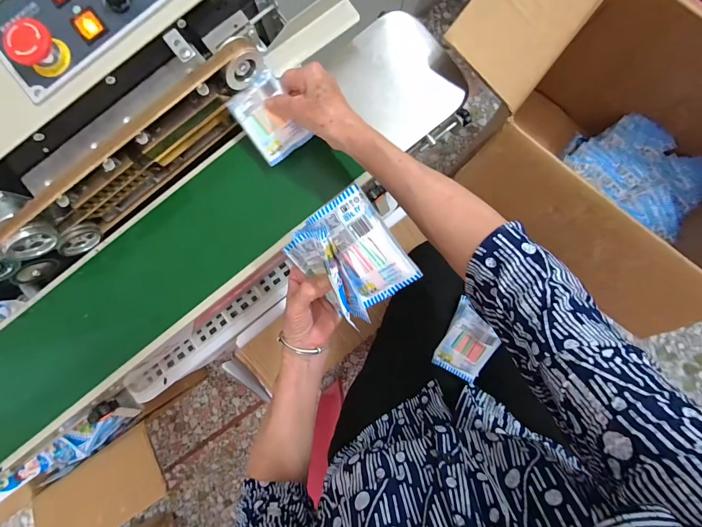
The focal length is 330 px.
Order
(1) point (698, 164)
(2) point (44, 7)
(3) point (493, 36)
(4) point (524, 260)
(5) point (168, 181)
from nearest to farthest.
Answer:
(4) point (524, 260)
(2) point (44, 7)
(3) point (493, 36)
(5) point (168, 181)
(1) point (698, 164)

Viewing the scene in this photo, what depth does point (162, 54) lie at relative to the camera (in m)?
0.327

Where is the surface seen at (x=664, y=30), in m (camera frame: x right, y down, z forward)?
(0.425, -0.316, 0.447)

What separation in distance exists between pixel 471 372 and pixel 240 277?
337mm

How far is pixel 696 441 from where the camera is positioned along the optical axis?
7.03 inches

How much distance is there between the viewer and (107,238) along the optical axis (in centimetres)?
42.5

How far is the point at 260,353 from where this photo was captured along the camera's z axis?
0.577 metres

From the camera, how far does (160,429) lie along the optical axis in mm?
842

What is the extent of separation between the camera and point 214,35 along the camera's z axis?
0.350 m

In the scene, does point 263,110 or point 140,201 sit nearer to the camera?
point 263,110

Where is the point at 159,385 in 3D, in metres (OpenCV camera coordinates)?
(-0.328, 0.209, 0.563)

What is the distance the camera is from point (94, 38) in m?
0.312

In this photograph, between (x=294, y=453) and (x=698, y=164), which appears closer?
(x=294, y=453)

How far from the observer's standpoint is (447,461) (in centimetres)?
29.6

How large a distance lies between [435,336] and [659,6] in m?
0.521

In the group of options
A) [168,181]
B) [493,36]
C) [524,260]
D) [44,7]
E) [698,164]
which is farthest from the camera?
[698,164]

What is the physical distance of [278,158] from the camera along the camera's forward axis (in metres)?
0.400

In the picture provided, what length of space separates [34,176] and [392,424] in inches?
19.29

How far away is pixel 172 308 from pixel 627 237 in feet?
2.420

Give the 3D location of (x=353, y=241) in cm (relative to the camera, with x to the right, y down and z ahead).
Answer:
(0.2, -2.0, 30.0)

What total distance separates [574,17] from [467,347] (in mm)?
433

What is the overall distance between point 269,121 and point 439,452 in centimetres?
39.6

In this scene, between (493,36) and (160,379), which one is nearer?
(493,36)
